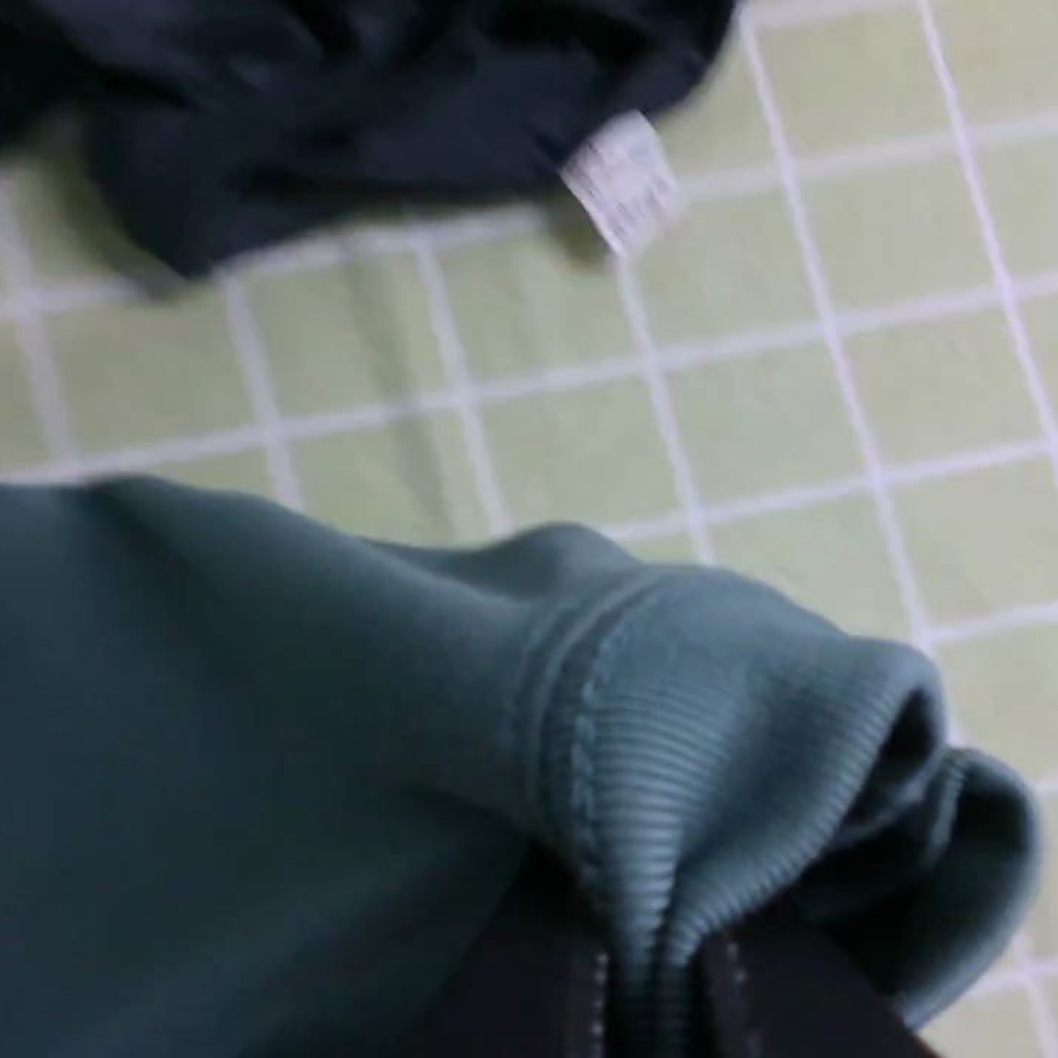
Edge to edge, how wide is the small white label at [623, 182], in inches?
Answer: 0.9 inches
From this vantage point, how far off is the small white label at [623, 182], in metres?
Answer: 0.311 metres
